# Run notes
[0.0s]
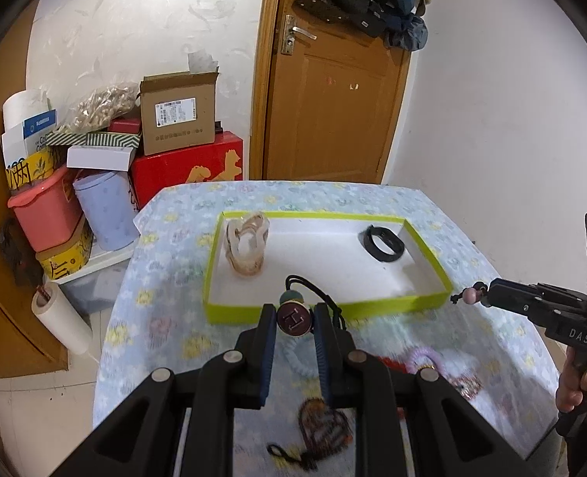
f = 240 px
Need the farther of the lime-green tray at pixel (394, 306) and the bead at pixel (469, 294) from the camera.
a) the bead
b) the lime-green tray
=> b) the lime-green tray
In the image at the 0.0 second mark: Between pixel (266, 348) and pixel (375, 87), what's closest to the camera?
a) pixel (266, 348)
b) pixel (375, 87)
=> a) pixel (266, 348)
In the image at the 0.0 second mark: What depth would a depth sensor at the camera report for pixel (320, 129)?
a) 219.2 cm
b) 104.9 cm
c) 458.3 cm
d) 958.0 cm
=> b) 104.9 cm
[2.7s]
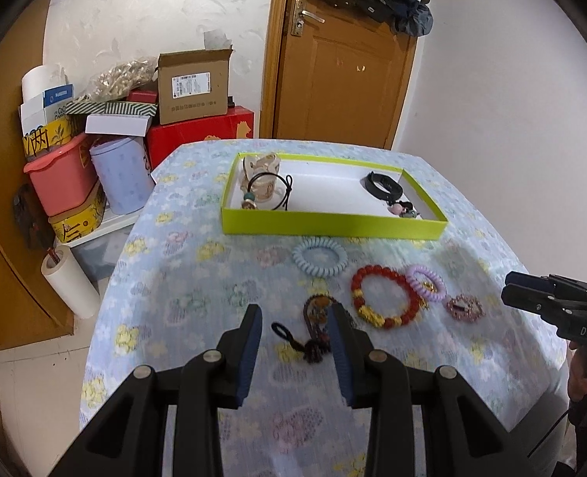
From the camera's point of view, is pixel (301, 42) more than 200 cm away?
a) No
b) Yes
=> a) No
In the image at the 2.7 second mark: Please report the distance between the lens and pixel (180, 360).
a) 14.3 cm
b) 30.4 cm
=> a) 14.3 cm
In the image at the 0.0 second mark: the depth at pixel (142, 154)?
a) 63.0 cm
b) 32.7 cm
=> a) 63.0 cm
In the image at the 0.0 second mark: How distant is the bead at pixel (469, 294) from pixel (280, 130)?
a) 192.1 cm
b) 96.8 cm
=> b) 96.8 cm
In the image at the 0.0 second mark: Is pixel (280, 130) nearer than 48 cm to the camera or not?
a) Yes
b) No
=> b) No
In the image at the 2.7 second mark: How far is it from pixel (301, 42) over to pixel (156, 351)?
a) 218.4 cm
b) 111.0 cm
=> b) 111.0 cm
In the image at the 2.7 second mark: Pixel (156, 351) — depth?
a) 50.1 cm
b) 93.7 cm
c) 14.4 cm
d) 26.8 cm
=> c) 14.4 cm
